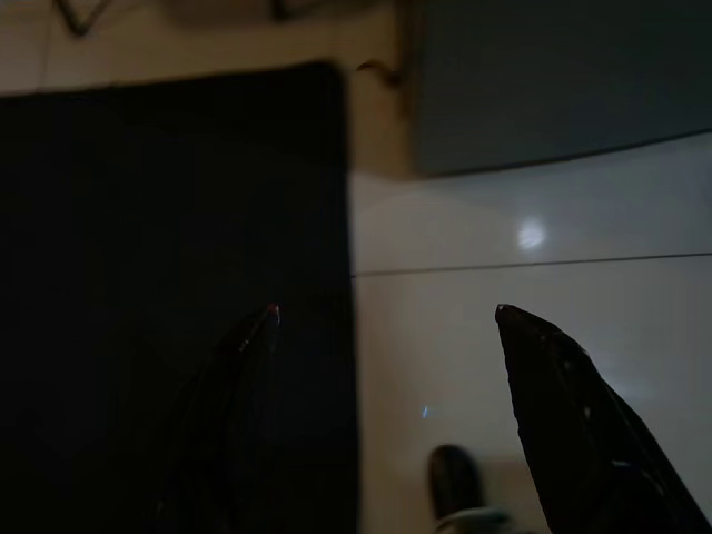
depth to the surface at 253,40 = 0.852 m
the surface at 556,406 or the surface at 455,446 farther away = the surface at 455,446
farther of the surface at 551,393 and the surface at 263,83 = the surface at 263,83
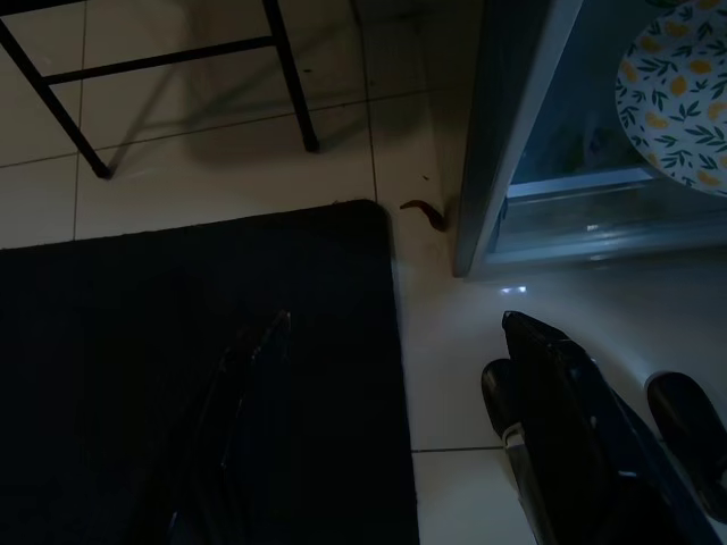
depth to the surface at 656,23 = 0.300 m
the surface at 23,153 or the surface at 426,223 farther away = the surface at 23,153
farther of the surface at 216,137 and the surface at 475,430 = the surface at 216,137
